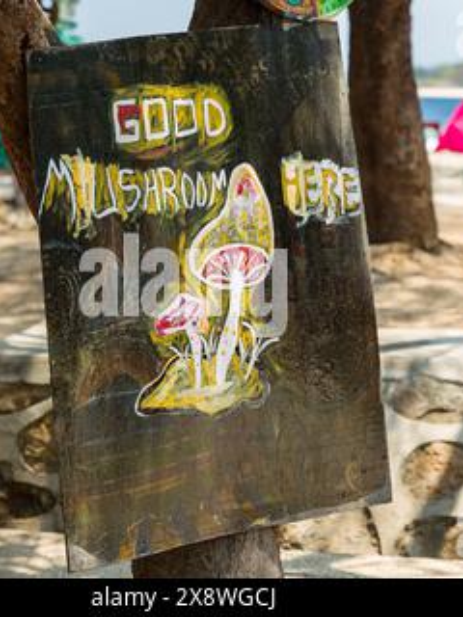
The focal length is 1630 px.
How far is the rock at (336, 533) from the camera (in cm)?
603.1
